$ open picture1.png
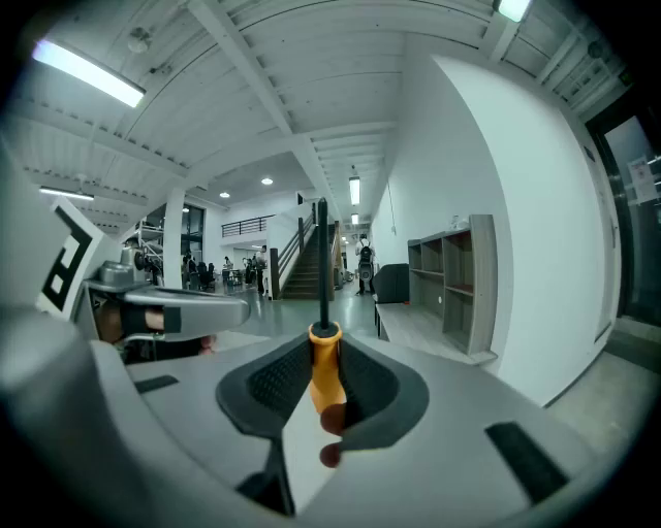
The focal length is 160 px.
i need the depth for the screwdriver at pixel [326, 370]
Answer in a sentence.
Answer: I'd say 98 mm.
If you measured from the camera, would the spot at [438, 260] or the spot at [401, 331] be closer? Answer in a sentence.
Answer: The closer one is the spot at [401, 331].
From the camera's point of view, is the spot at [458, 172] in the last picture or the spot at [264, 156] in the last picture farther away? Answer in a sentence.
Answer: The spot at [264, 156] in the last picture, it's more distant.
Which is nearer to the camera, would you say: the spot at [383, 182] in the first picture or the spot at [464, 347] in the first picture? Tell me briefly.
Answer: Looks like the spot at [464, 347] in the first picture.
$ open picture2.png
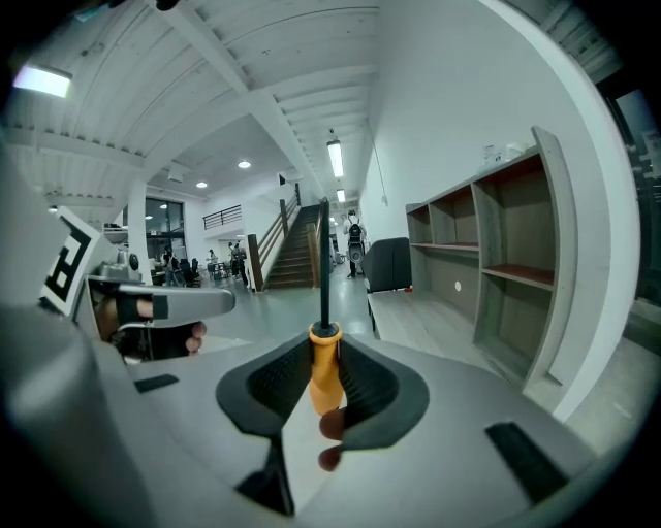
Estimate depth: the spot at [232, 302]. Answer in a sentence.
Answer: The camera is 134 mm from the spot at [232, 302].
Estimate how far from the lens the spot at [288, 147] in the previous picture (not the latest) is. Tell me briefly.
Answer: Estimated at 1687 mm.
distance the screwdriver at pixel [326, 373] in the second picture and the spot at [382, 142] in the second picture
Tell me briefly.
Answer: About 2060 mm, straight-line.
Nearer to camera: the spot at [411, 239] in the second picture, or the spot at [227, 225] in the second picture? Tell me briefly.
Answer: The spot at [411, 239] in the second picture, I think.
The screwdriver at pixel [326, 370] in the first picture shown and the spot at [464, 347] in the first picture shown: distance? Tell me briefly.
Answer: Best guess: 855 mm.
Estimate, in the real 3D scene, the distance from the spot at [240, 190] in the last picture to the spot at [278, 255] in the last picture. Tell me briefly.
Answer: Estimated: 3572 mm.
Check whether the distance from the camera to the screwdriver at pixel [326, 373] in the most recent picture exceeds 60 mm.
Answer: yes
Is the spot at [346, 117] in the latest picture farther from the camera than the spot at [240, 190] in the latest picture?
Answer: no
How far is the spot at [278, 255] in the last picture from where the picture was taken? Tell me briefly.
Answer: Close to 4048 mm.
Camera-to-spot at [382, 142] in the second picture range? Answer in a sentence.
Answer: It's roughly 1459 mm from the lens.
